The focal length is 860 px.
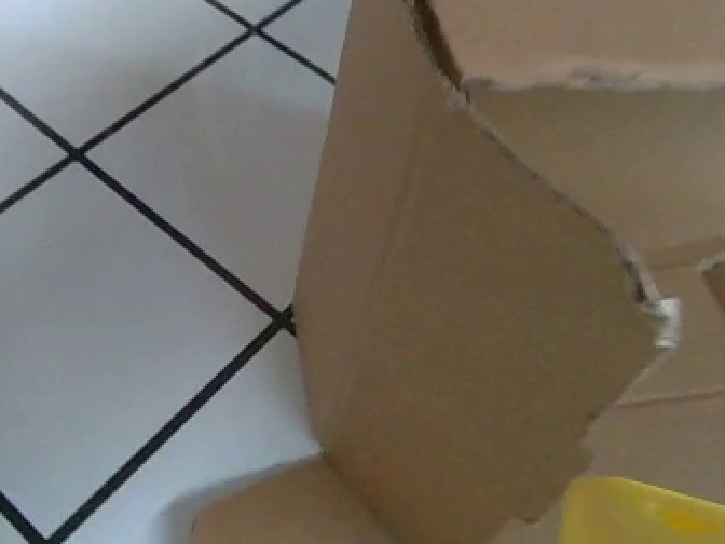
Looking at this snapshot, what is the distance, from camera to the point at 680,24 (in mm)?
160

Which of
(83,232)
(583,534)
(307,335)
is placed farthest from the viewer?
(83,232)

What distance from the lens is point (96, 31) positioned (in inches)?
13.34

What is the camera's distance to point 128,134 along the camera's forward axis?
12.25 inches

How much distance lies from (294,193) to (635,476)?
14.3 centimetres

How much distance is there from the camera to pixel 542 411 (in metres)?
0.163

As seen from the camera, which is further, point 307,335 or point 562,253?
point 307,335

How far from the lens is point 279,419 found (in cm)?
26.1

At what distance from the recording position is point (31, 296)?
26.8 cm

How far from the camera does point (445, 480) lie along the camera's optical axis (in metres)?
0.207

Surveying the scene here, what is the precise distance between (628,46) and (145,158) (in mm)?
198

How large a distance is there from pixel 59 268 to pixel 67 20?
125 millimetres

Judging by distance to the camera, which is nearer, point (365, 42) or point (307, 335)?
point (365, 42)

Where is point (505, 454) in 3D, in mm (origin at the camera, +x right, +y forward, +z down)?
(28, 179, 36)

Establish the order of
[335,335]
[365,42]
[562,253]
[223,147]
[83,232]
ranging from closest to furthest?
[562,253], [365,42], [335,335], [83,232], [223,147]

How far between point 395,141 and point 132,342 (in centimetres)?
13.7

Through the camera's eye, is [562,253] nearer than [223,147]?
Yes

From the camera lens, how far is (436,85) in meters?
0.144

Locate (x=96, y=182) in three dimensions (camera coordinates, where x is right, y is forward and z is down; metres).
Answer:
(-0.096, 0.297, -0.032)

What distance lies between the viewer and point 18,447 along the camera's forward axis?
241 mm

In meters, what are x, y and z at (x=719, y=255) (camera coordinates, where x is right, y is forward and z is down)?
(0.126, 0.322, -0.007)

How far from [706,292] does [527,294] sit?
0.191m

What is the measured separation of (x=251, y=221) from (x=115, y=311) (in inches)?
2.32
